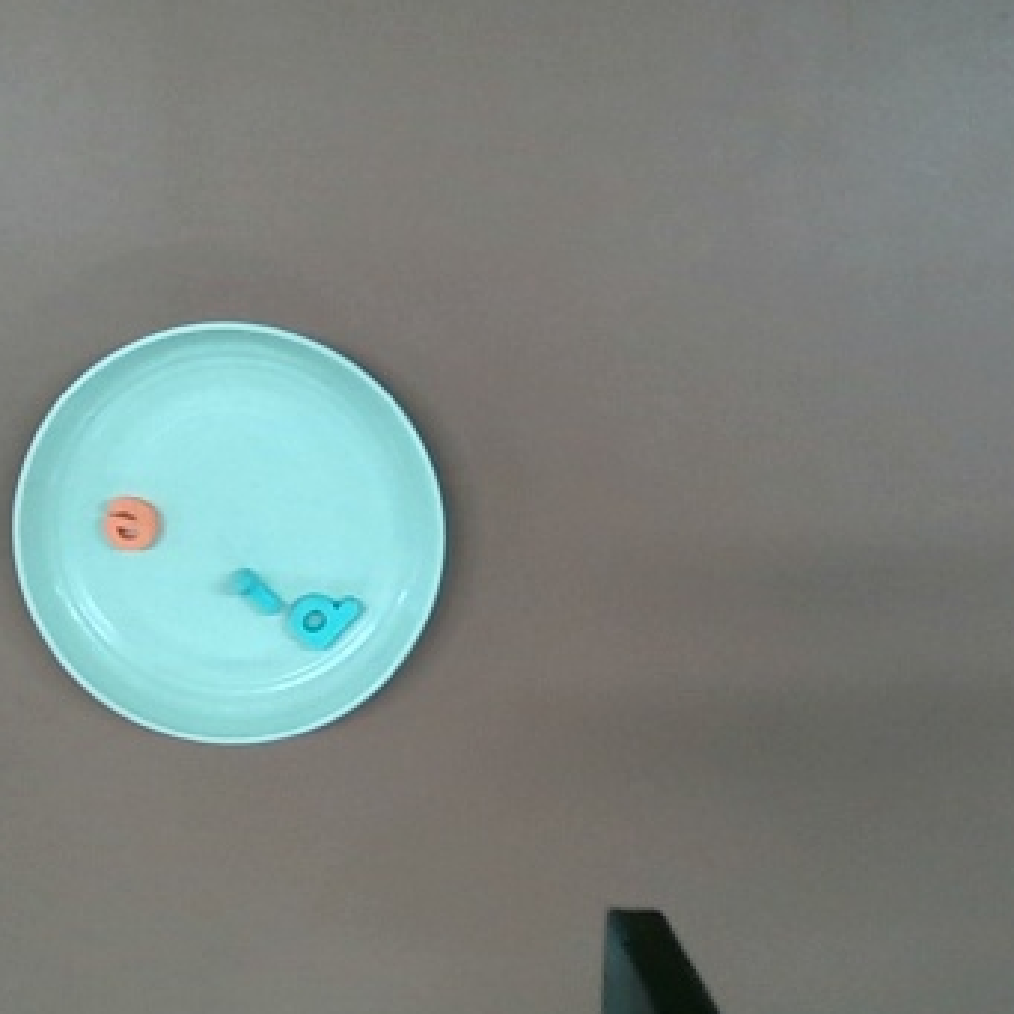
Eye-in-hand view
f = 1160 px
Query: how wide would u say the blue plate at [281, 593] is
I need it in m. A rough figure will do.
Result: 0.20 m
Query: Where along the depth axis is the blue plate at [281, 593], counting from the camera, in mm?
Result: 554 mm
